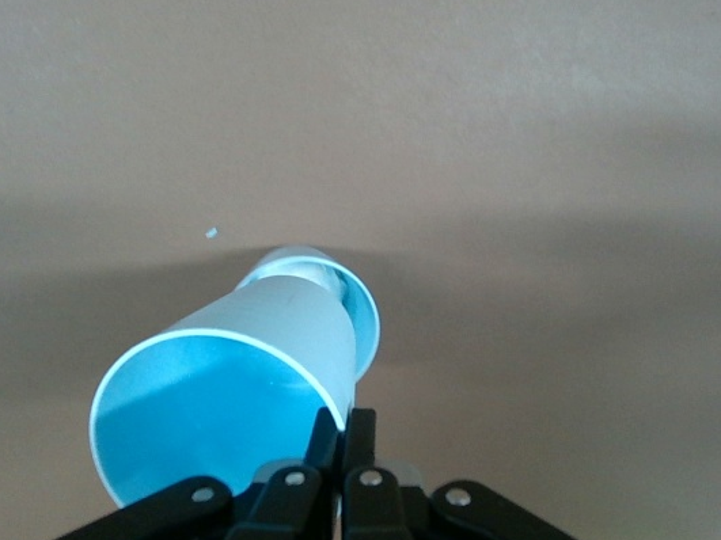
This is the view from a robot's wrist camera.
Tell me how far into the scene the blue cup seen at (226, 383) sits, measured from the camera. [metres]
0.221 m or so.
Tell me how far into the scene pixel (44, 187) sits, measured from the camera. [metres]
0.300 m or so.
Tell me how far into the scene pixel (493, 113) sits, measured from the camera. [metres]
0.325 m or so.
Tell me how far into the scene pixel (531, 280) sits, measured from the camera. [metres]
0.356 m or so.
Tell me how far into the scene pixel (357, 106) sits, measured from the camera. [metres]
0.313 m or so.
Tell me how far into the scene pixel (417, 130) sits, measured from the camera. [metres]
0.321 m or so.
